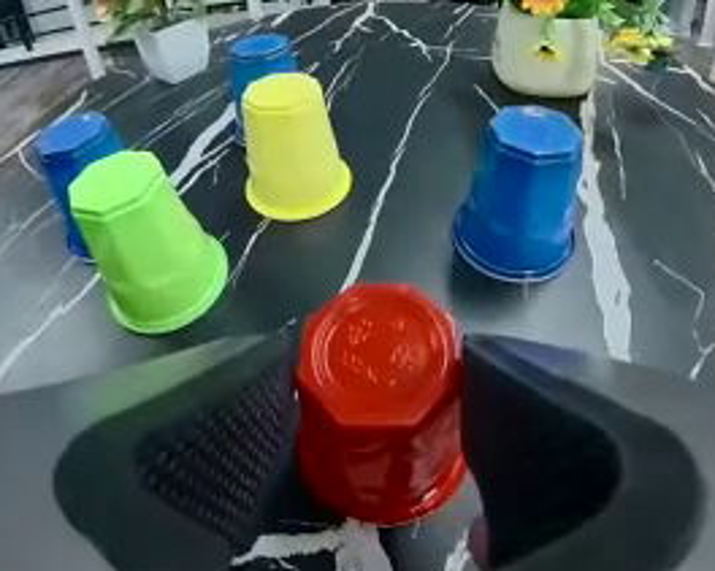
Find the distance between the surface at (599, 204) and the camera. In millimetres, please. A rough figure will do. Leave out the unit. -> 253
Where along the depth axis is the red cup at (380, 399), counting from the camera (millimetres)? A rough figure will do. Leave out the unit. -> 119
checking depth order, the surface at (215, 60) or the sunflower pot at (564, 33) nearer the camera? -> sunflower pot at (564, 33)
